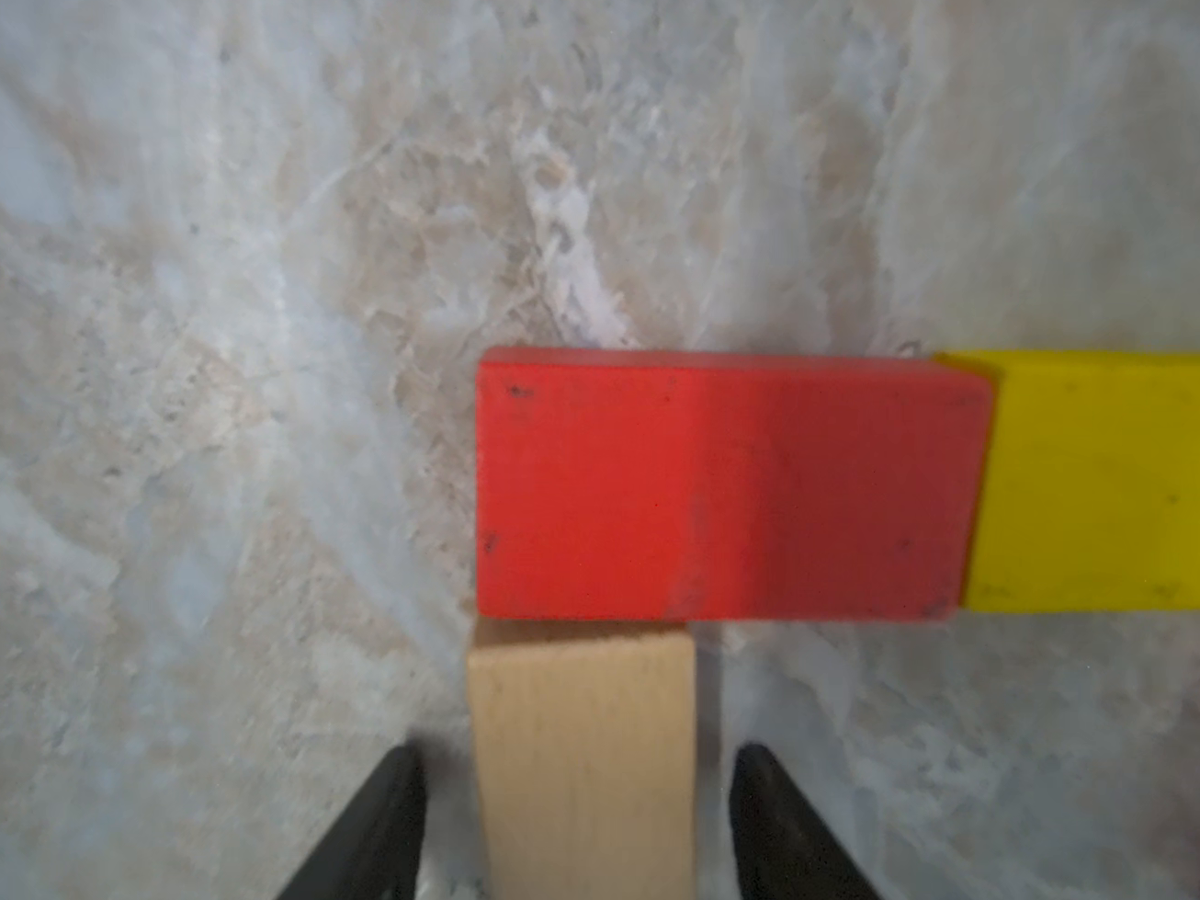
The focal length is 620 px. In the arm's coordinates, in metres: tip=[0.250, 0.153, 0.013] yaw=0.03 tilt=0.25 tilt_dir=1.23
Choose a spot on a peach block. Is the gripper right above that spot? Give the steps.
Peach block: pixel (580, 736)
Spot straight below the gripper: (588, 780)
Gap right in the picture ≈ -0.002 m
Gap up in the picture ≈ 0.017 m
Picture right, in the arm's axes = (cos(yaw), sin(yaw)) = (cos(0.03), sin(0.03)) = (1.000, 0.030)
Picture up, in the arm's axes = (-sin(yaw), cos(yaw)) = (-0.030, 1.000)
Move = gap right × picture right + gap up × picture up = -0.002 × (1.000, 0.030) + 0.017 × (-0.030, 1.000) = (-0.003, 0.017) m
New position = tip + move = (0.250, 0.153) + (-0.003, 0.017) = (0.247, 0.170) m
Distance to move = √((-0.003)² + 0.017²) = 0.017 m
Lined up (within 0.02 m)? 0.017 < 0.02, so yes
